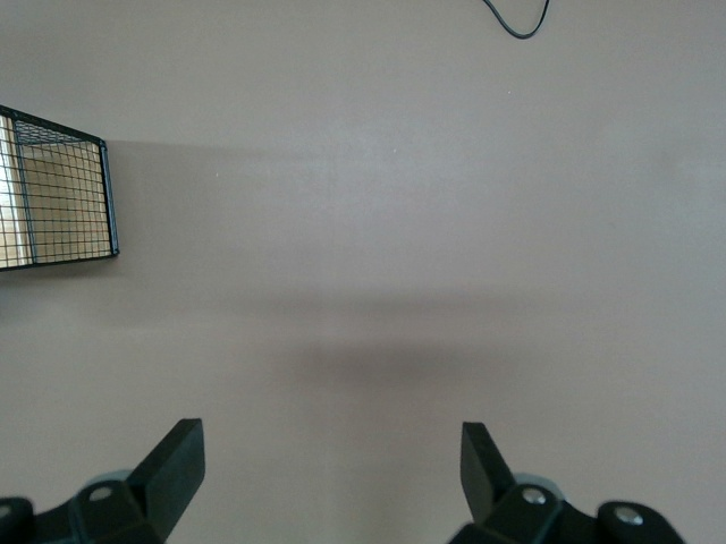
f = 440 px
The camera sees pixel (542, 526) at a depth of 94 mm.
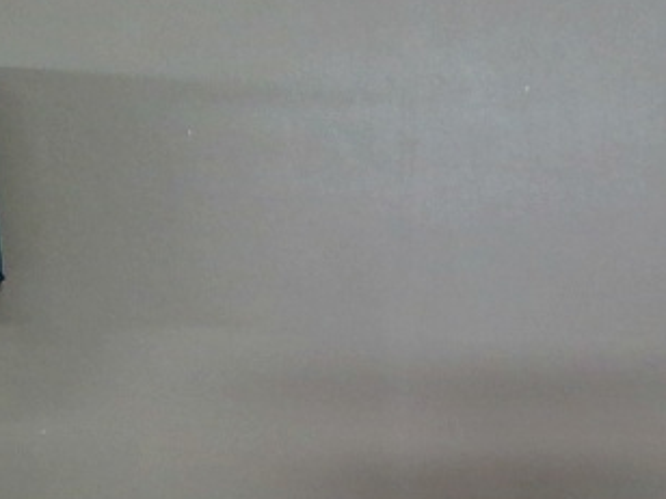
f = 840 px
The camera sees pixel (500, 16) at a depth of 576 mm.
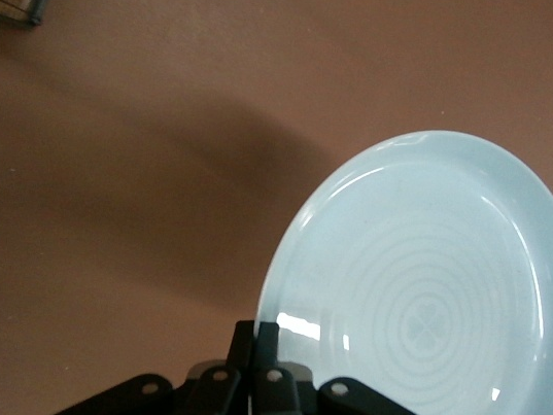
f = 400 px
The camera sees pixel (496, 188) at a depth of 190 mm.
